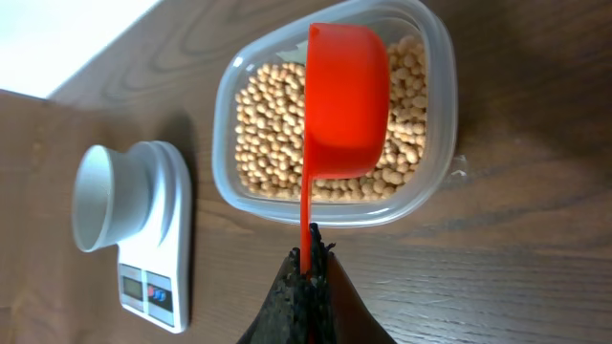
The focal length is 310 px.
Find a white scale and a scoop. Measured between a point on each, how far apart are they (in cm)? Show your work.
White scale: at (154, 251), depth ~ 36.6 cm
Scoop: at (347, 65), depth ~ 10.2 cm
Difference across the image ~ 23.2 cm
Depth difference = 36.6 - 10.2 = 26.4 cm
Straight-line distance = sqrt(difference across the image**2 + depth difference**2) = sqrt(23.2**2 + 26.4**2) = 35.1 cm
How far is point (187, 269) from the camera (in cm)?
34.9
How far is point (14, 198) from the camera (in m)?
0.885
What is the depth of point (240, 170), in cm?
22.4
